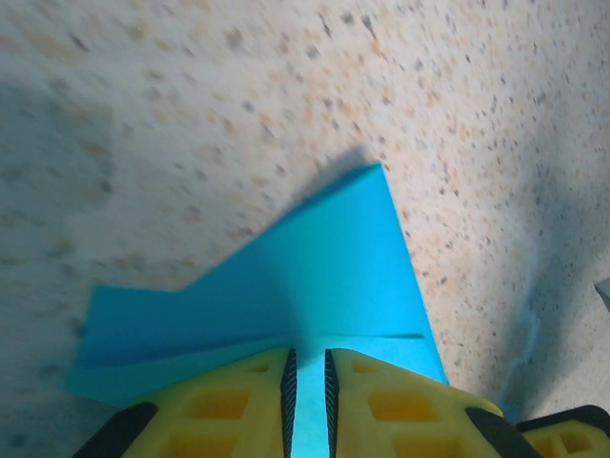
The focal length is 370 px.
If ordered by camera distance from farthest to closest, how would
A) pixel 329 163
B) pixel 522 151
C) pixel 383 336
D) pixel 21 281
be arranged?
pixel 522 151
pixel 383 336
pixel 329 163
pixel 21 281

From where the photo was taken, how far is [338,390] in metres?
0.070

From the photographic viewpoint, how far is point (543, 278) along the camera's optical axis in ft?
0.608

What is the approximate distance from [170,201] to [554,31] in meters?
0.172

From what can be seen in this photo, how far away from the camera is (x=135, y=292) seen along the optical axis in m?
0.071

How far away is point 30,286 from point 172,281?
0.92 inches

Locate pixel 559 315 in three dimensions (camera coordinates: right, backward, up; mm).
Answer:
(143, -206, -49)

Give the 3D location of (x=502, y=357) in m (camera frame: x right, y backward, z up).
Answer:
(0.092, -0.171, -0.060)

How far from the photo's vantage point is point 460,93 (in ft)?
0.400

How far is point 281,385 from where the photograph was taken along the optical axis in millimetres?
71

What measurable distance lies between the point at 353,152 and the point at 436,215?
0.043m

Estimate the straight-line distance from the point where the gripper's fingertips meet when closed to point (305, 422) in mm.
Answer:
23

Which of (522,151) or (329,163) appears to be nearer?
(329,163)

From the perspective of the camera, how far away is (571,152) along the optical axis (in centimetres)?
18.2

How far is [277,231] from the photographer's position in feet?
0.287

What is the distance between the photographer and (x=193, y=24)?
2.75 inches

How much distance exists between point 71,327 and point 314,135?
0.211ft

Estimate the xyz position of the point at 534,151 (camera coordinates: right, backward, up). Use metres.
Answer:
(0.099, -0.159, 0.033)

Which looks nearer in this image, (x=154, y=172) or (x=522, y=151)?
(x=154, y=172)

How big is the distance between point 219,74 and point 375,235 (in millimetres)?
60

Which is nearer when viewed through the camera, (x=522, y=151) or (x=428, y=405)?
(x=428, y=405)

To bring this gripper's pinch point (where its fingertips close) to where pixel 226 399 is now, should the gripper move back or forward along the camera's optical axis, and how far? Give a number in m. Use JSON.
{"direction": "back", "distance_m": 0.023}

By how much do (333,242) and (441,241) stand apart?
49mm

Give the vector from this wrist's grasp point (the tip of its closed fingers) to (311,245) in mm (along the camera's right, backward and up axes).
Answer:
(0, -1, 30)

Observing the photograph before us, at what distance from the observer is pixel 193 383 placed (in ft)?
0.231

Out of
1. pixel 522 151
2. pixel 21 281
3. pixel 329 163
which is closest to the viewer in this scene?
pixel 21 281

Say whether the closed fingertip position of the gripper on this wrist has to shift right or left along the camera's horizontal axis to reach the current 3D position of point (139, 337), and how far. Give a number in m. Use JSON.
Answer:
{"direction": "left", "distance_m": 0.034}
